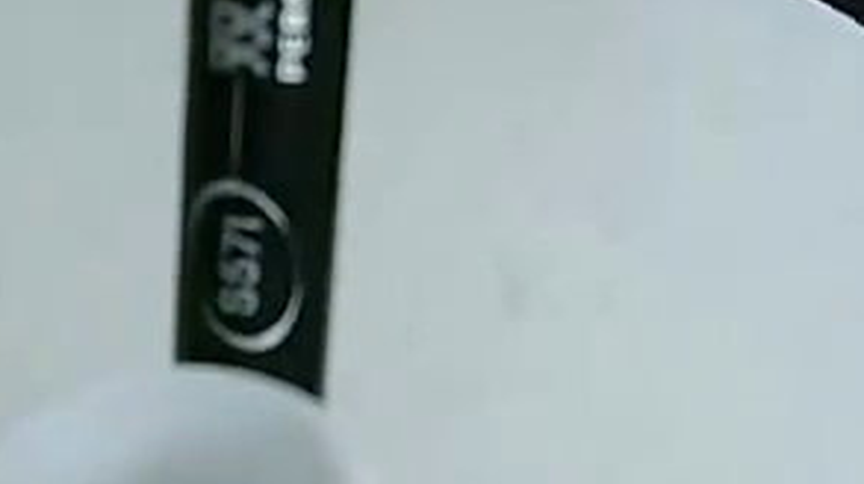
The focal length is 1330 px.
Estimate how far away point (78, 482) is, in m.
0.09
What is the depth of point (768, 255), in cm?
38.9
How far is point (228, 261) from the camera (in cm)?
10.8
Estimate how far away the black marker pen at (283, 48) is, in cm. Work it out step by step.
True size ≈ 1.2 cm
Edge pixels: (189, 45), (345, 51)
Apparent size = √((345 − 189)² + (51 − 45)²) = 156 px
Depth = focal length × true size / apparent size = 1330 × 1.2 / 156 = 10.2 cm
